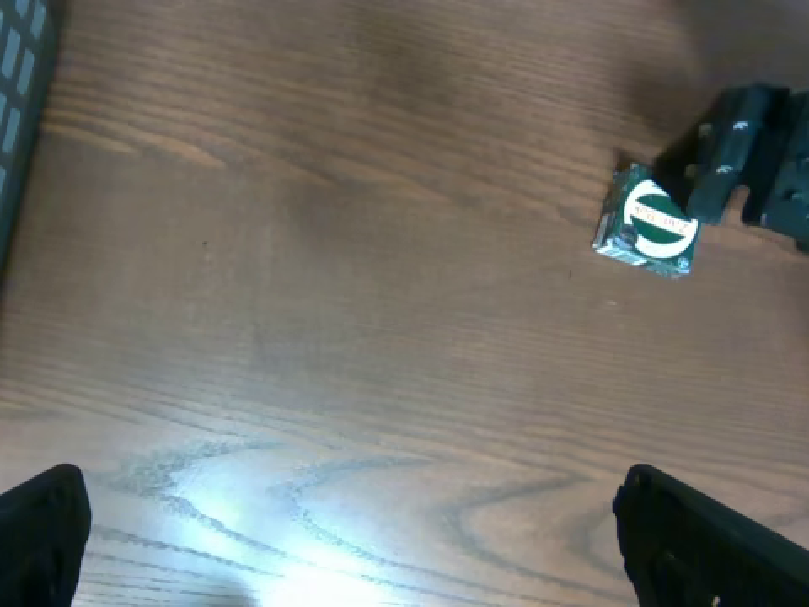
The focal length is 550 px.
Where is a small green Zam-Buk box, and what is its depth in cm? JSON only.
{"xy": [649, 233], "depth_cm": 37.9}
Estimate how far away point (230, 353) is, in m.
0.377
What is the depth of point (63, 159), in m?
0.375
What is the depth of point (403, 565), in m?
0.377
